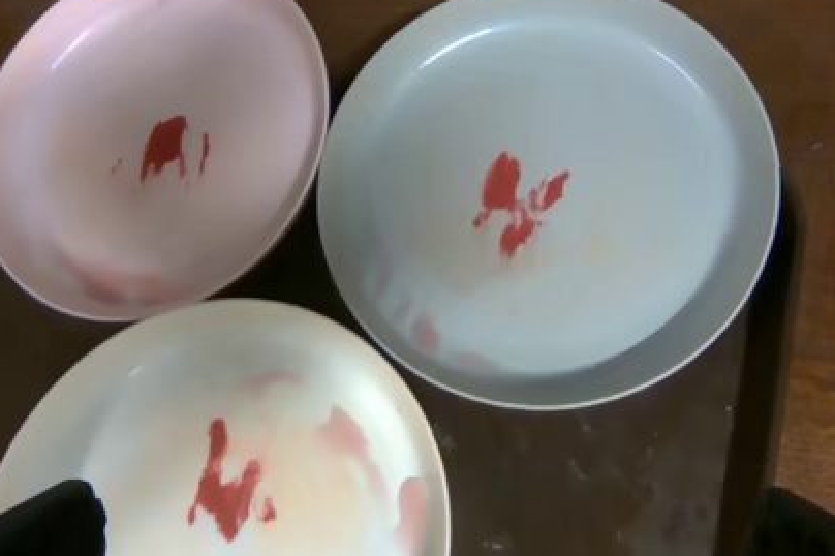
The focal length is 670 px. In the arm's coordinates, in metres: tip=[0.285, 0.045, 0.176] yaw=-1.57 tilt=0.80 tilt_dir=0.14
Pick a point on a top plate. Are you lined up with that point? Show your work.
Top plate: at (552, 170)
Going straight down, the gripper lands at: (489, 524)
Gap right in the image ~ 0.033 m
Gap up in the image ~ 0.145 m
Image right, in the arm's axes = (cos(yaw), sin(yaw)) = (cos(-1.57), sin(-1.57)) = (0.001, -1.000)
Image up, in the arm's axes = (-sin(yaw), cos(yaw)) = (1.000, 0.001)
Move = gap right * image right + gap up * image up = 0.033 * (0.001, -1.000) + 0.145 * (1.000, 0.001) = (0.145, -0.033) m
Goal = tip + move = (0.285, 0.045) + (0.145, -0.033) = (0.430, 0.012) m
Length of the move = sqrt(0.145**2 + (-0.033)**2) = 0.149 m
Lined up (within 0.02 m)? 0.149 >= 0.02, so no
